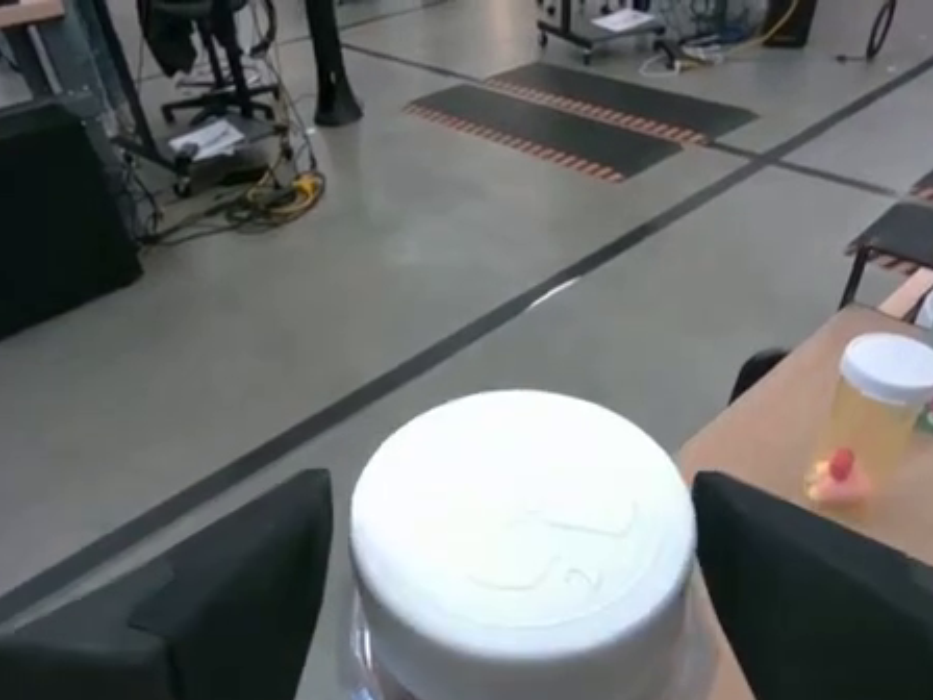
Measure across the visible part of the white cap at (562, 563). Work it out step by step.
True size ≈ 4.4 cm
Edges: (355, 563), (690, 563)
Apparent size = 690 - 355 = 335 px
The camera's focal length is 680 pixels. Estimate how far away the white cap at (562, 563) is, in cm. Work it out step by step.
Depth = focal length · true size / apparent size = 680 · 4.4 / 335 = 8.9 cm
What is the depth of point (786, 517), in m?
0.086
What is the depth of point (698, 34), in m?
3.802
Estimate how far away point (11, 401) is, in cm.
185.0
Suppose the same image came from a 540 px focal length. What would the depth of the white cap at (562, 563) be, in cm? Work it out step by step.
Depth = focal length · true size / apparent size = 540 · 4.4 / 335 = 7.1 cm
